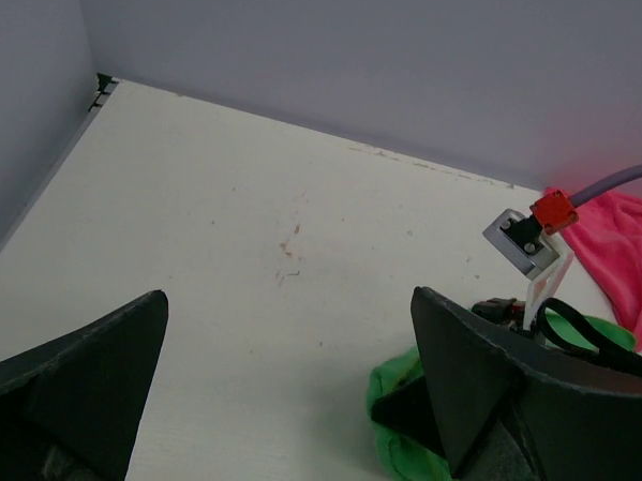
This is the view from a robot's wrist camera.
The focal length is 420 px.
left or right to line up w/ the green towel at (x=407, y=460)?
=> The green towel? right.
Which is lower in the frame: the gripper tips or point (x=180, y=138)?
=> In the frame, the gripper tips appear lower than point (x=180, y=138).
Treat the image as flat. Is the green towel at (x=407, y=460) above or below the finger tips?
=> In the image, the green towel at (x=407, y=460) is below the finger tips.
